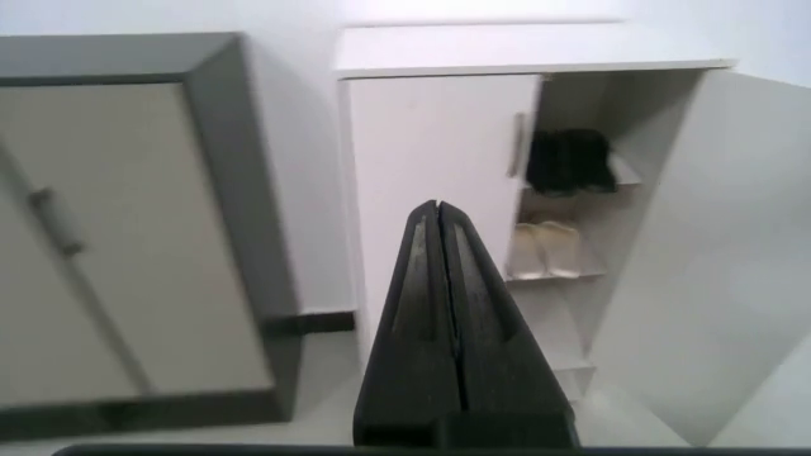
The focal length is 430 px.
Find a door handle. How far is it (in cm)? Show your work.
Pixel: (52, 215)
Edges: (38, 191), (74, 255)
Apparent size = √((74 − 38)² + (255 − 191)²) = 73 px
Actual size ≈ 9.9 cm
Distance = focal length × actual size / apparent size = 430 × 9.9 / 73 = 58.3 cm
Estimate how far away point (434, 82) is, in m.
0.490
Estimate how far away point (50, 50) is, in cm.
58.1
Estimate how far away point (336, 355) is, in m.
1.046
